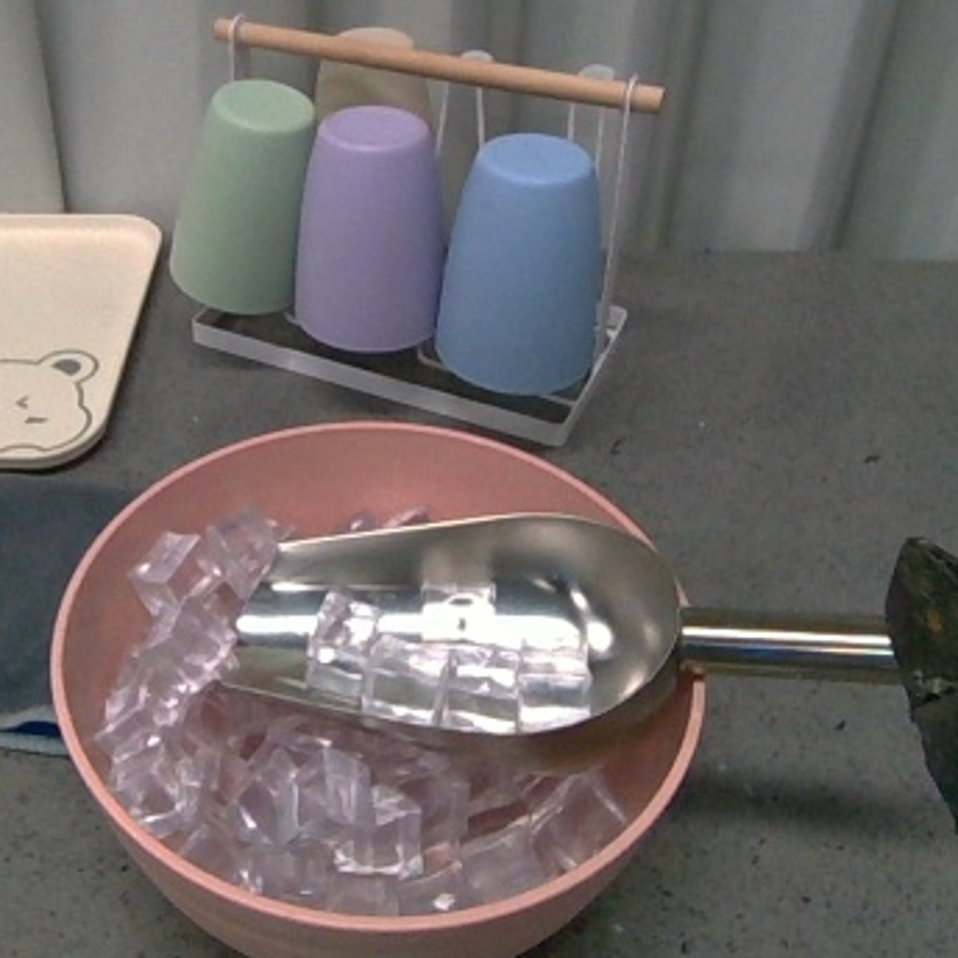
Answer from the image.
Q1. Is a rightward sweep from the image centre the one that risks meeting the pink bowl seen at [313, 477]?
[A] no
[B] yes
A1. [A] no

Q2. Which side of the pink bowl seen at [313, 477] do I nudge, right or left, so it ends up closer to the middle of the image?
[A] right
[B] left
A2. [B] left

